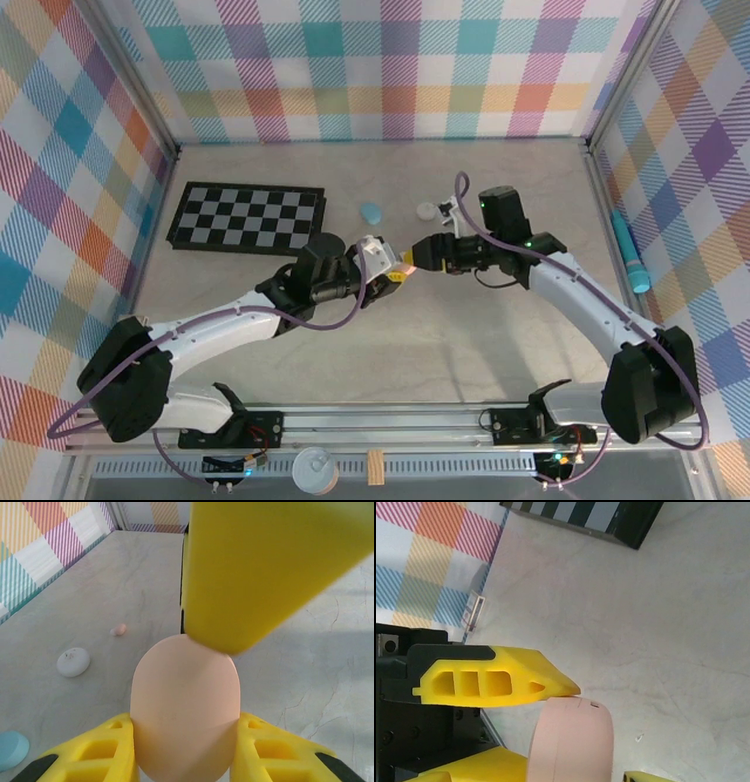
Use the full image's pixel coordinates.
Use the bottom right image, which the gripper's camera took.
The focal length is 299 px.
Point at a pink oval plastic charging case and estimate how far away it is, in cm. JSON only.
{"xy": [570, 761], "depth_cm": 9.6}
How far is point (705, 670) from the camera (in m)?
0.254
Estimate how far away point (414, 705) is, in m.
0.150
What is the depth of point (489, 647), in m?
0.119
